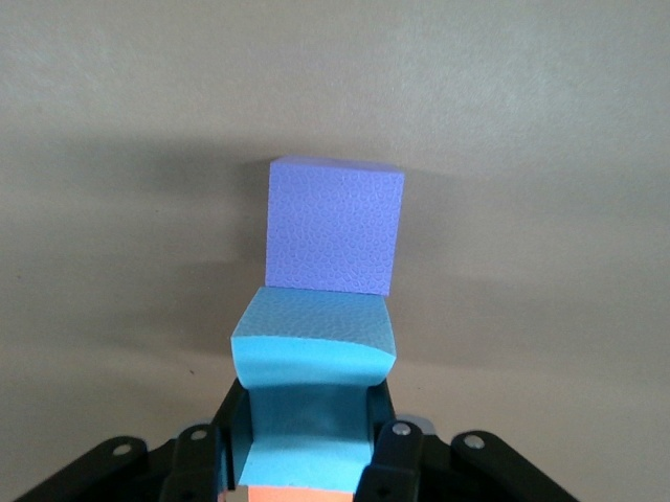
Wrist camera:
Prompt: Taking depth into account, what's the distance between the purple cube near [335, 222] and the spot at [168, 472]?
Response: 11 centimeters

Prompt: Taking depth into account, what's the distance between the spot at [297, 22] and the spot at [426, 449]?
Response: 20 centimeters

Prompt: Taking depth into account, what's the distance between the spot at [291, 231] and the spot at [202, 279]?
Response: 10 centimeters

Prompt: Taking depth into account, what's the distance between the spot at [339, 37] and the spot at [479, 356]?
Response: 21 centimeters

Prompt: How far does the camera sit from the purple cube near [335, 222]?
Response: 18 centimeters

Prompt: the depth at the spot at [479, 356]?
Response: 26 centimeters

